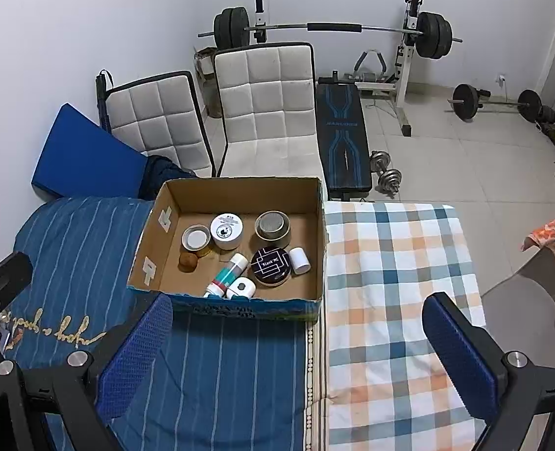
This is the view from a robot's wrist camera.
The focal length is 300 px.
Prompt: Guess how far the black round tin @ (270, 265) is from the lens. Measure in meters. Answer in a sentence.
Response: The camera sees the black round tin @ (270, 265) at a depth of 0.567 m.

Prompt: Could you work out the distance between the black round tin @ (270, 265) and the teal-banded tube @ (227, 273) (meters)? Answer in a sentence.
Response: The distance separating the black round tin @ (270, 265) and the teal-banded tube @ (227, 273) is roughly 0.084 m.

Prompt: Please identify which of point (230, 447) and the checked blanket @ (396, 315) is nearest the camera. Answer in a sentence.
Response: Between point (230, 447) and the checked blanket @ (396, 315), the lens is nearest to point (230, 447).

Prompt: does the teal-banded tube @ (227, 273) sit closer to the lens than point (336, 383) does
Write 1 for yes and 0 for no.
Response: 0

